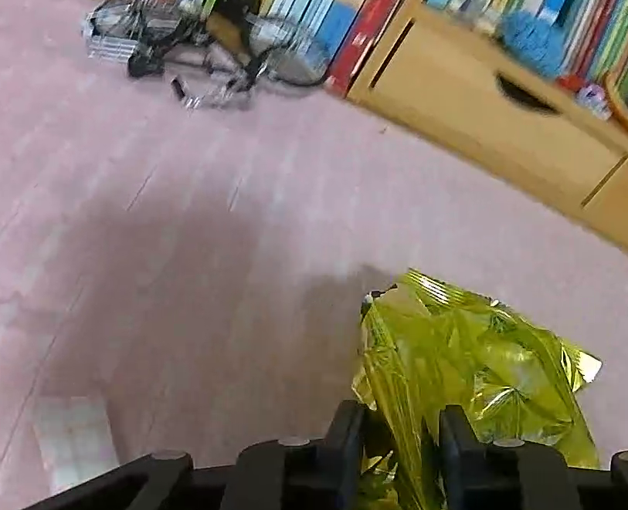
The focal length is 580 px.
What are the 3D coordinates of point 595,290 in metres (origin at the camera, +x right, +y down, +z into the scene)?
(0.220, 0.027, 0.415)

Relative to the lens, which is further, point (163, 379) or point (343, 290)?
point (343, 290)

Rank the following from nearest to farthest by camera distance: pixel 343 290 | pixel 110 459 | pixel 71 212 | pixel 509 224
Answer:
pixel 110 459 → pixel 71 212 → pixel 343 290 → pixel 509 224

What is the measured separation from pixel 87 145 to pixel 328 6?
26.0 centimetres

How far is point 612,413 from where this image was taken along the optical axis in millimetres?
314

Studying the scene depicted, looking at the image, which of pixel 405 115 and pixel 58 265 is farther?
pixel 405 115

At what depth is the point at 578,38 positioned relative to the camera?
0.478 m

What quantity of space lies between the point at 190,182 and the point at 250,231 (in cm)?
4.2

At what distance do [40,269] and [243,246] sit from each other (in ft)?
0.331

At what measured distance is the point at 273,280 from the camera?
275mm

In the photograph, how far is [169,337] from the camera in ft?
0.738

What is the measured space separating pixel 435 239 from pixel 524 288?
72 mm

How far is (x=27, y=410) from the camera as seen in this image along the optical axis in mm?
176

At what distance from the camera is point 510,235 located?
41.0cm

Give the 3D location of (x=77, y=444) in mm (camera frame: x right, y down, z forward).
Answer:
(-81, 61, 174)

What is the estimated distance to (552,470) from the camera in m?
0.078

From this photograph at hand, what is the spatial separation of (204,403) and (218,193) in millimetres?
127

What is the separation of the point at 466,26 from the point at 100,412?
1.342 ft

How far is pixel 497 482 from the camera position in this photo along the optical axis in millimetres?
87

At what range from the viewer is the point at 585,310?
386 mm

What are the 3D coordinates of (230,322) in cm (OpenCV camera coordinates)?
(-3.6, 2.8, 24.5)

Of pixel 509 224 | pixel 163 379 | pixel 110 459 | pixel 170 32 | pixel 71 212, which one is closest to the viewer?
pixel 110 459

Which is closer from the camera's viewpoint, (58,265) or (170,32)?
(58,265)
